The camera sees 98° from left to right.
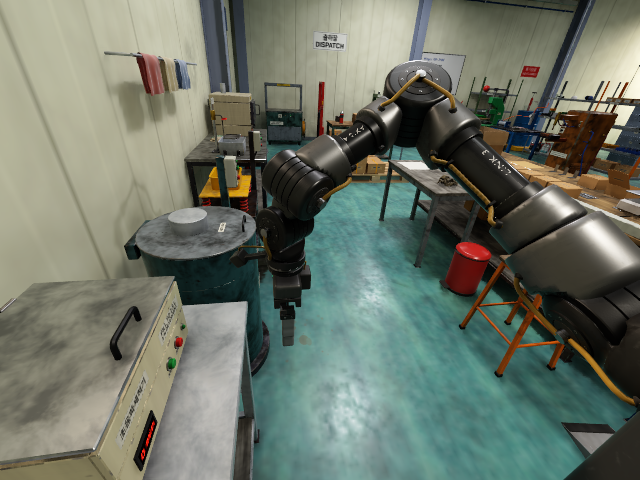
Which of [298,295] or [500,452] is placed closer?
[298,295]

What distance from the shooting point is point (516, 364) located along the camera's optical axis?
1.71 metres

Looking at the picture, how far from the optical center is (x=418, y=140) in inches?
17.81

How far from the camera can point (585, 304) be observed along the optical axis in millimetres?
290

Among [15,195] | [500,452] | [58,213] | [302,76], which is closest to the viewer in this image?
[15,195]

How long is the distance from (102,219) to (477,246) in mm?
2378

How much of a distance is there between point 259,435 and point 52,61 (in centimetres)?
171.0

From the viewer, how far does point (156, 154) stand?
1878mm

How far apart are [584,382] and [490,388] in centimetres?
58.8

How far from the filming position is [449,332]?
190.4cm

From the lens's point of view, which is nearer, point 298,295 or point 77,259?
point 298,295

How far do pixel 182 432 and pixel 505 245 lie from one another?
0.69 metres

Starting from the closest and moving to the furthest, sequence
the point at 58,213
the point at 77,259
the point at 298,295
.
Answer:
the point at 298,295, the point at 58,213, the point at 77,259

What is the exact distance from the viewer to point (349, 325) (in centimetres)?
191.2

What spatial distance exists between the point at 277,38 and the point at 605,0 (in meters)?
8.19

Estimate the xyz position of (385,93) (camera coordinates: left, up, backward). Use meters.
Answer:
(-0.100, 0.223, -0.426)

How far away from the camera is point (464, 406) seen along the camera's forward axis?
1.47 meters

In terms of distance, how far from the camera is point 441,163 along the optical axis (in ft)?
1.32

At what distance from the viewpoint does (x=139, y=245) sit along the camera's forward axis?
113.6 centimetres

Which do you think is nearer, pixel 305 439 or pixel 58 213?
pixel 58 213

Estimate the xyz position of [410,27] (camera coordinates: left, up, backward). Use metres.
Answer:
(-2.127, 4.994, -6.583)

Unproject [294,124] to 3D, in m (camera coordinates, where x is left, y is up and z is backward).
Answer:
(0.600, 2.718, -6.590)

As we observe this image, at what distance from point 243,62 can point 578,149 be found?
658.7cm
